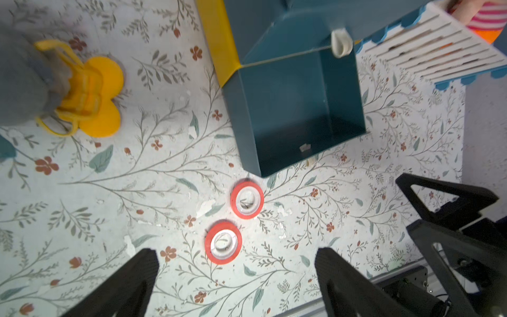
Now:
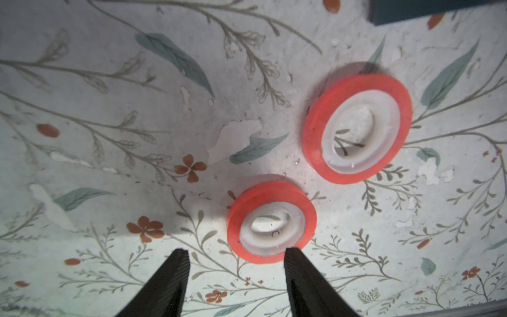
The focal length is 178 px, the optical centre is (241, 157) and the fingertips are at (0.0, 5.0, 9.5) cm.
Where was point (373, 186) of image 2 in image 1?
[262, 219]
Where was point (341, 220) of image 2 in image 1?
[254, 238]
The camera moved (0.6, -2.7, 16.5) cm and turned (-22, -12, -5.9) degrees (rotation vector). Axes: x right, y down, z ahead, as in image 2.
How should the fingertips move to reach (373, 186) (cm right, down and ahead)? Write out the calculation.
Same point in image 1: (262, 219)
Lens distortion: small
Corrected for the turn = (262, 219) rotated by (22, 12, 5.9) degrees = (296, 153)
Disparity in x = 296 - 373 = -77 px
Pixels from centre = 296 - 241 = 55 px
Depth = (focal length × move right - pixels from centre × move ahead) / disparity = (178 × 0.6 - 55 × 16.5) / (-77) = (106.8 - 907.5) / (-77) = -800.7 / (-77) = 10.4 cm
Right of the camera = (x - centre x) × depth / focal length = (373 - 241) × 10.4 / 178 = 7.7 cm
Down from the camera = (y - centre y) × depth / focal length = (186 - 157) × 10.4 / 178 = 1.7 cm
From the fingertips = (right, down, depth) - fingertips = (7.7, 1.7, 10.4) - (0.0, 5.0, 9.5) = (7.7, -3.3, 0.9) cm
Between the fingers? no
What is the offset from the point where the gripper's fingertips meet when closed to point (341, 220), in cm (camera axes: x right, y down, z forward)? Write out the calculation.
Same point in image 1: (254, 238)
Lens distortion: small
Corrected for the turn = (254, 238) rotated by (22, 12, 5.9) degrees = (285, 169)
Disparity in x = 285 - 341 = -56 px
Pixels from centre = 285 - 241 = 44 px
Depth = (focal length × move right - pixels from centre × move ahead) / disparity = (178 × 0.6 - 44 × 16.5) / (-56) = (106.8 - 726) / (-56) = -619.2 / (-56) = 11.1 cm
Right of the camera ≈ 6.3 cm
Down from the camera ≈ 3.7 cm
From the fingertips = (right, down, depth) - fingertips = (6.3, 3.7, 11.1) - (0.0, 5.0, 9.5) = (6.3, -1.3, 1.6) cm
Between the fingers? no
